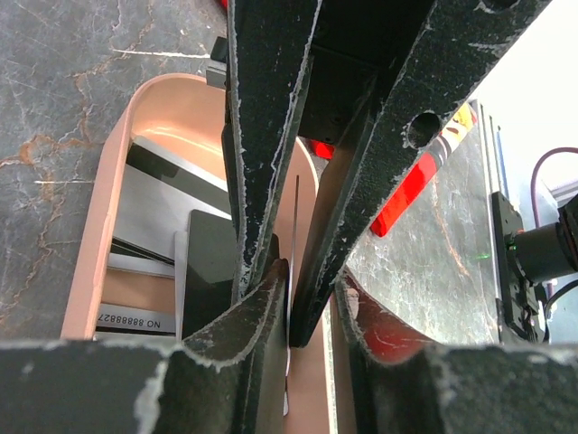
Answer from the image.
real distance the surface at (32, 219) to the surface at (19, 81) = 6.4 cm
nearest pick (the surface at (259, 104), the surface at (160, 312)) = The surface at (259, 104)
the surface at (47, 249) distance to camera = 16.1 cm
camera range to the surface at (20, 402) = 3.2 cm
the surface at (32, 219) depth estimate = 16.2 cm
